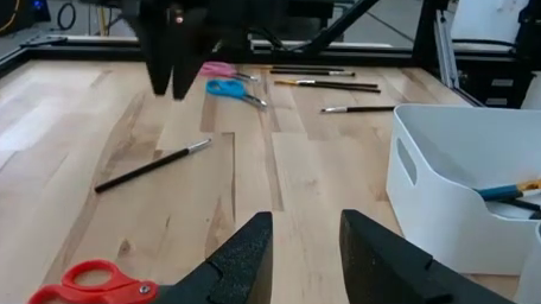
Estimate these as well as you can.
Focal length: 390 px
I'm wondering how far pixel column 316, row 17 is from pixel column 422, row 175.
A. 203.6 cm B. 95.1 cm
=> B
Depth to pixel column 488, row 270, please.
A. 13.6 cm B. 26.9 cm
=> B
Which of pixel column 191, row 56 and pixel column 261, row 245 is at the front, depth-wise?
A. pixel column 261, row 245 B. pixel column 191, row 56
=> A
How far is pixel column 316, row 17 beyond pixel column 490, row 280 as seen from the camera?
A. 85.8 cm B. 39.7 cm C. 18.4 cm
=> A
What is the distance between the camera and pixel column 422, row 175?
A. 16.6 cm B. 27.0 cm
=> B
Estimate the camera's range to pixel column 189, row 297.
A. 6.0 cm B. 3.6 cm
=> A
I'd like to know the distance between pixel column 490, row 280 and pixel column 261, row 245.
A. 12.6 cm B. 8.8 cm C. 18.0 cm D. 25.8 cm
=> D
